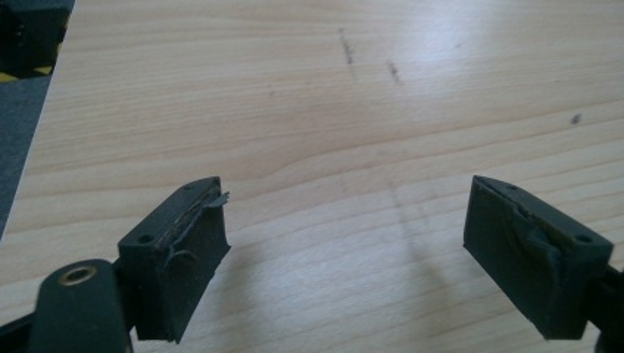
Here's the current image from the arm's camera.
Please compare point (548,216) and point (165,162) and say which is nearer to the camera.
point (548,216)

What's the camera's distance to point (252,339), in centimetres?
10.9

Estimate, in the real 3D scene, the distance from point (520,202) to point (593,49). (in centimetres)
16.7

